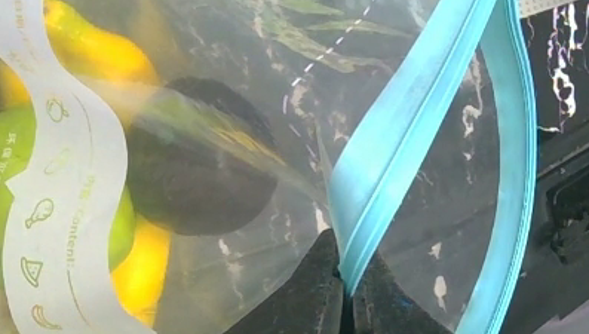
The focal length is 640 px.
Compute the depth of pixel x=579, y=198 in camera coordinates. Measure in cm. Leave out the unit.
52.6
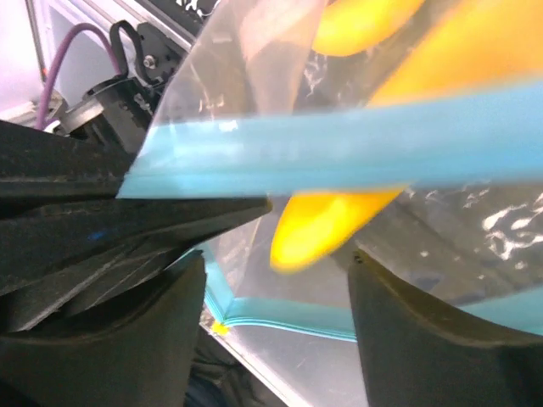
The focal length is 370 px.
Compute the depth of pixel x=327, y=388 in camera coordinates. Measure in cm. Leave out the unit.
63.0
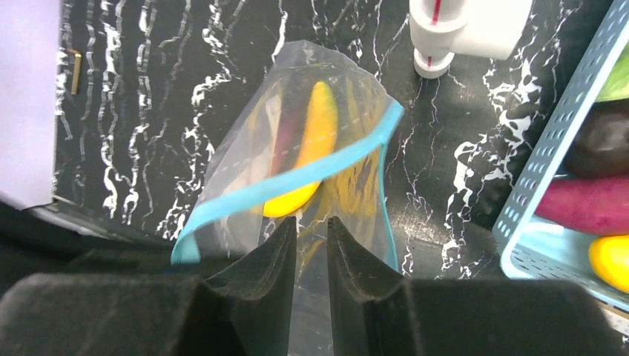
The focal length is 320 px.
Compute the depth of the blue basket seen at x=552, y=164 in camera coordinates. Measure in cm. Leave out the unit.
23.2
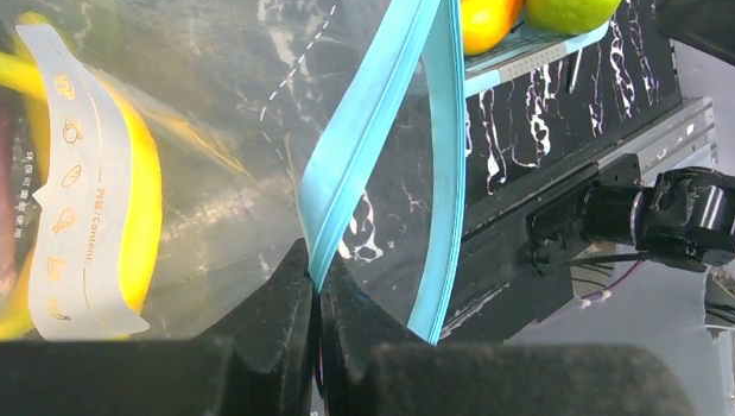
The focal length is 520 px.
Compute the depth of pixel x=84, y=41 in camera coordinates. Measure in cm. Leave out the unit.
28.3
